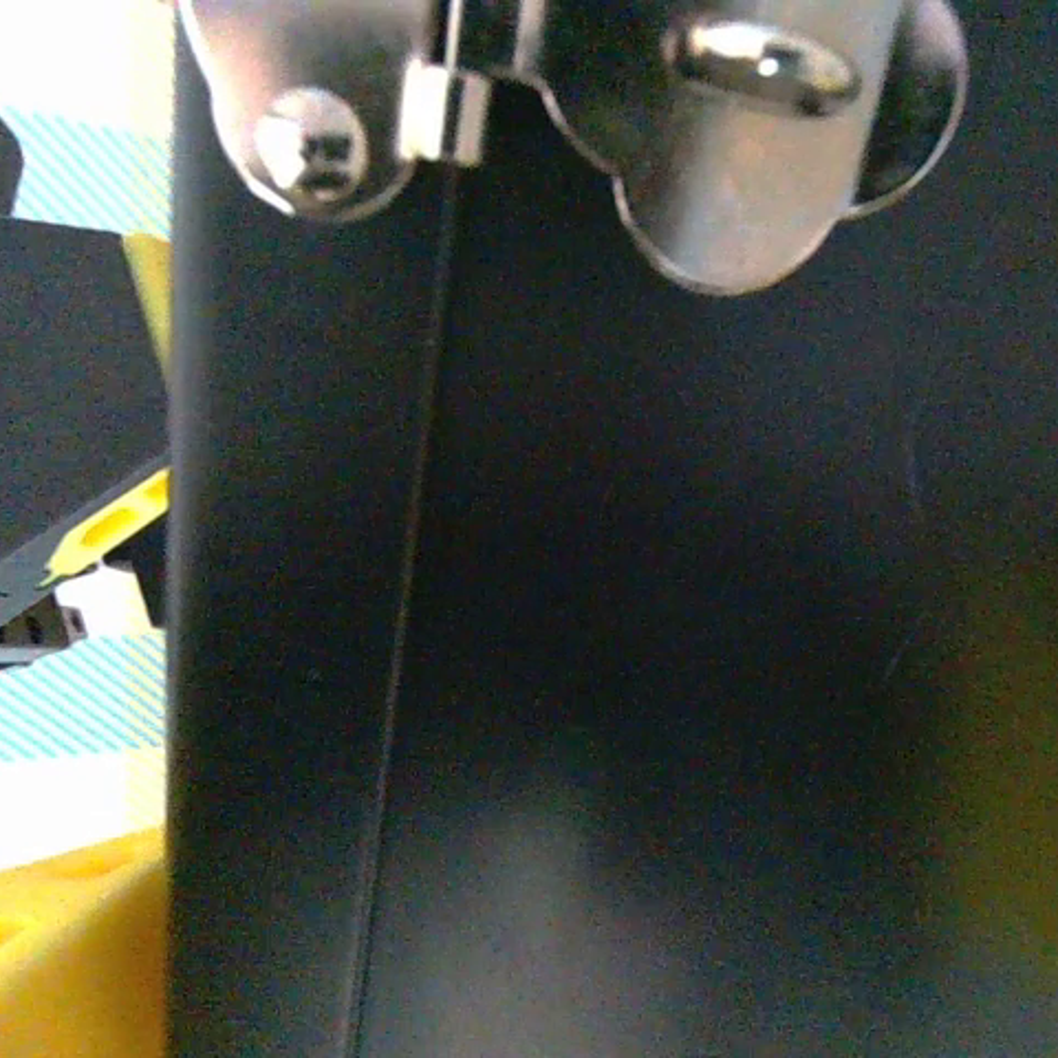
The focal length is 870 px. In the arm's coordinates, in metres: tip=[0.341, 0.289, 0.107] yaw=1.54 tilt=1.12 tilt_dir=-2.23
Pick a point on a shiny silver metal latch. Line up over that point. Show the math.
Shiny silver metal latch: pixel (735, 177)
Going straight down, the gripper lands at: (671, 858)
Gap right in the image ≈ 0.042 m
Gap up in the image ≈ 0.052 m
Image right, in the arm's axes = (cos(yaw), sin(yaw)) = (cos(1.54), sin(1.54)) = (0.031, 1.000)
Image up, in the arm's axes = (-sin(yaw), cos(yaw)) = (-1.000, 0.031)
Move = gap right × image right + gap up × image up = 0.042 × (0.031, 1.000) + 0.052 × (-1.000, 0.031) = (-0.051, 0.044) m
New position = tip + move = (0.341, 0.289) + (-0.051, 0.044) = (0.290, 0.333) m
Distance to move = √((-0.051)² + 0.044²) = 0.067 m
Lined up already (within 0.02 m)? 0.067 ≥ 0.02, so no
